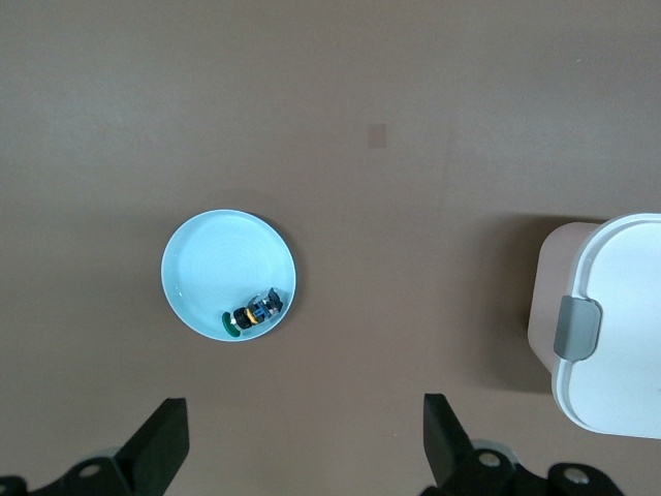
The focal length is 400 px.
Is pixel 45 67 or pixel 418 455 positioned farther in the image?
pixel 418 455

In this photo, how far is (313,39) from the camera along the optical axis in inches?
19.64

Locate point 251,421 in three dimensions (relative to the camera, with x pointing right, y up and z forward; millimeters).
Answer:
(-124, -255, 603)

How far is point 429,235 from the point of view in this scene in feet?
1.772

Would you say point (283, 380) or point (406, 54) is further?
point (283, 380)

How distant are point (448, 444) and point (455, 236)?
1.480ft

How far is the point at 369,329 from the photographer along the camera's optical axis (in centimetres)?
56.9

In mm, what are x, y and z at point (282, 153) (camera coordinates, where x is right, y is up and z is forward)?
(-67, 130, 527)

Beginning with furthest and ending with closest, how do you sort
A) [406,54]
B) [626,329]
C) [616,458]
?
[616,458] → [406,54] → [626,329]

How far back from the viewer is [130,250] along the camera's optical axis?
560mm

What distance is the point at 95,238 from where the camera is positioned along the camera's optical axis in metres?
0.558

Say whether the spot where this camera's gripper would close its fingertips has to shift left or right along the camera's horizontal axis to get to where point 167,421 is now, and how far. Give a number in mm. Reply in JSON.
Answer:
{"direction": "left", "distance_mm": 45}

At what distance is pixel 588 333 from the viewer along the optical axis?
394 millimetres

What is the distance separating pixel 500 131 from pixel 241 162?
0.339m

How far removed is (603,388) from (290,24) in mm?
544

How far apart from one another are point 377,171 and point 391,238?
0.092 m

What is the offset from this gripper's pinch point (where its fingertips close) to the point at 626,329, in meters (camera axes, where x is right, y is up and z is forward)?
(0.300, -0.013, 0.228)

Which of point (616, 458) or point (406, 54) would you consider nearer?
point (406, 54)

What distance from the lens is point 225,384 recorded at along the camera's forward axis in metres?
0.594

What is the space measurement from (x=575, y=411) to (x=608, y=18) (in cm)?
46.3

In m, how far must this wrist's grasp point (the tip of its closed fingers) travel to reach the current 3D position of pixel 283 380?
0.447

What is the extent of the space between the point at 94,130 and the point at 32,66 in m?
0.109

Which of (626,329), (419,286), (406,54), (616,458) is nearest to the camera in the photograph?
(626,329)

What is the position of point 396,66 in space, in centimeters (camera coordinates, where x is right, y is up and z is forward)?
(7.9, 23.4, 50.1)

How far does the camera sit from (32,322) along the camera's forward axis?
1.925ft

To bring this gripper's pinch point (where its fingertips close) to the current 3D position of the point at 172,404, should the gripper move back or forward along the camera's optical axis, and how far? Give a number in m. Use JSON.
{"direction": "back", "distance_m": 0.024}

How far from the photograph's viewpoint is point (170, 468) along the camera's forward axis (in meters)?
0.135
